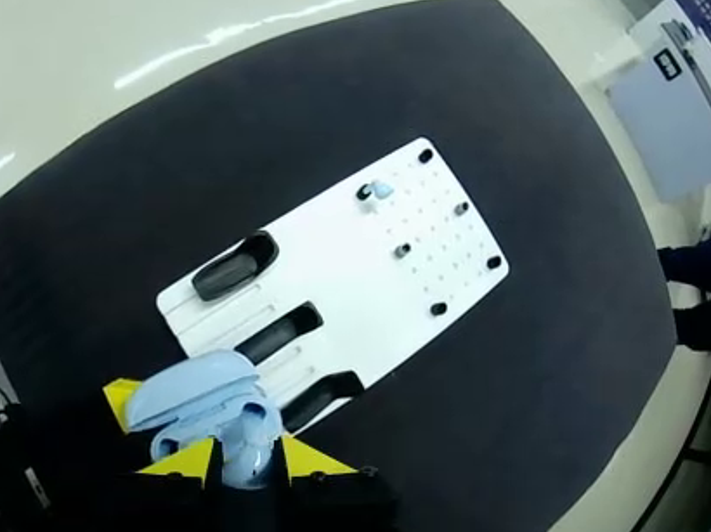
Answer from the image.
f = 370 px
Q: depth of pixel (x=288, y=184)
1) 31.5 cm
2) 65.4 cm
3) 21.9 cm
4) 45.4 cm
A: 1) 31.5 cm
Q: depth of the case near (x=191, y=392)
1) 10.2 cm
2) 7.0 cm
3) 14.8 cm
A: 1) 10.2 cm
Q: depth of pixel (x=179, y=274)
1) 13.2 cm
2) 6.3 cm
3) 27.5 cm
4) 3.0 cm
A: 3) 27.5 cm
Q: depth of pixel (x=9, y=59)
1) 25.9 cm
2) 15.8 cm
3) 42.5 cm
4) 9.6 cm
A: 1) 25.9 cm
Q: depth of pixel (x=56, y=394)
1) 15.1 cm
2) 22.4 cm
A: 2) 22.4 cm
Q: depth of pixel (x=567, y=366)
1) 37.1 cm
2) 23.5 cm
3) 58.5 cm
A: 1) 37.1 cm
